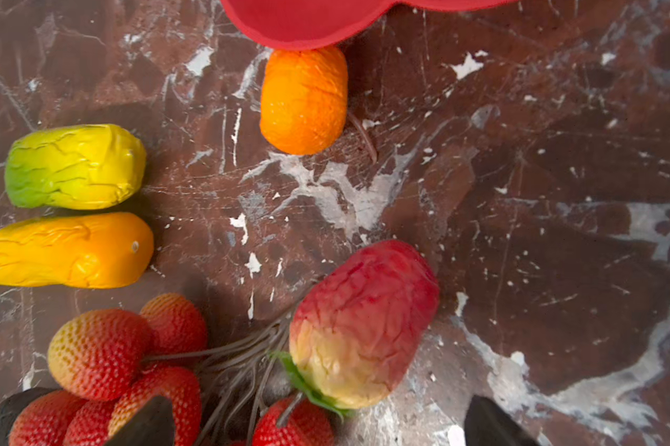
- Which way must you shift to be aligned with the strawberry at pixel x=361, y=323: left or right? Not visible? Then just say "absent".
- Right.
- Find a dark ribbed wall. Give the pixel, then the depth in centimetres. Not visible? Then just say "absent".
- absent
